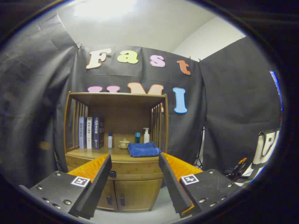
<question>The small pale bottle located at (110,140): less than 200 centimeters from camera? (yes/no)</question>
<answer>yes</answer>
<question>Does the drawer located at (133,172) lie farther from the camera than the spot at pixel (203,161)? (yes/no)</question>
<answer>no</answer>
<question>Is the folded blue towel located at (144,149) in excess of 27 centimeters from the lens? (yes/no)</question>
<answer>yes</answer>
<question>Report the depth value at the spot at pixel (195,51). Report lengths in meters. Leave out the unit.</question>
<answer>1.317</answer>
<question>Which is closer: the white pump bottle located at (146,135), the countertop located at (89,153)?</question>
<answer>countertop</answer>
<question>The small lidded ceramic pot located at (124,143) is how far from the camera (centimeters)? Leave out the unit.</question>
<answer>67.2</answer>
